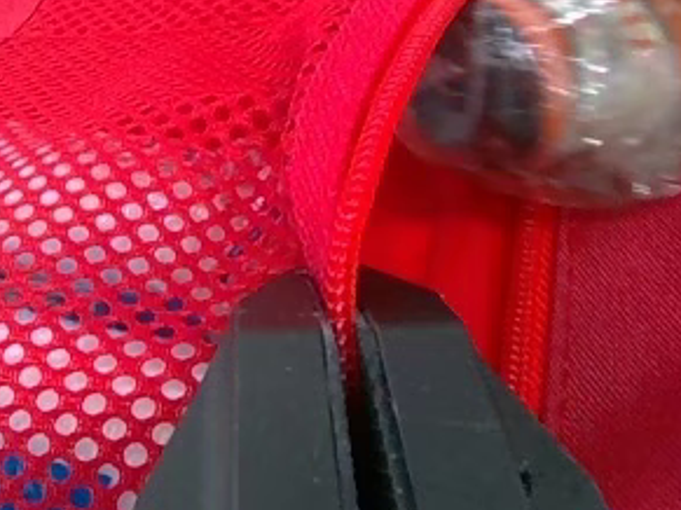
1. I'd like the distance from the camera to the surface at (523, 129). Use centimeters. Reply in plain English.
12.7cm, roughly.
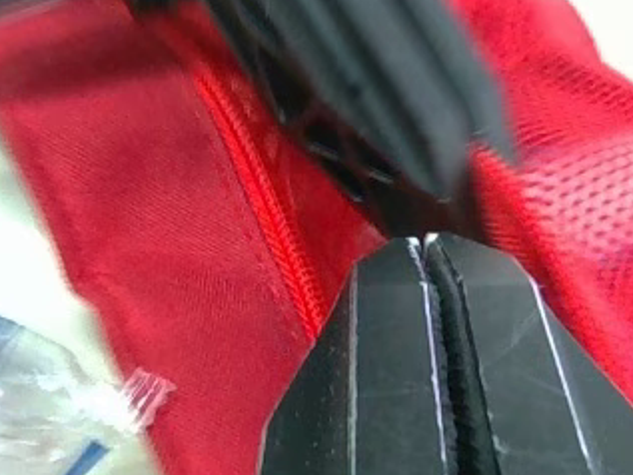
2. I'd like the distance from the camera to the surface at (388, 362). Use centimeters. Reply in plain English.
6.6cm, roughly.
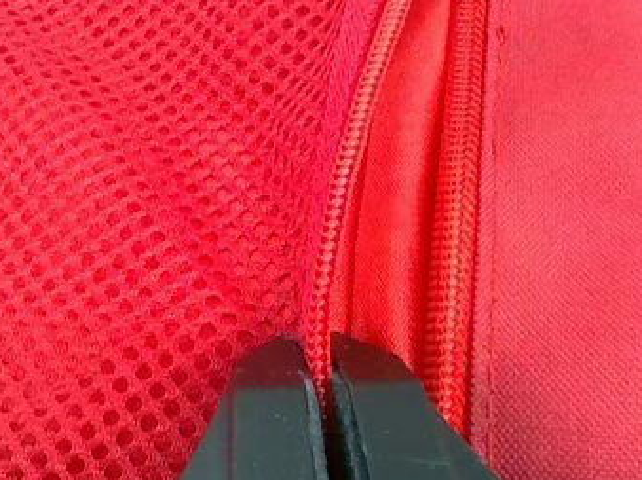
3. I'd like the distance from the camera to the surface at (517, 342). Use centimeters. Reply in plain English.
9.6cm, roughly.
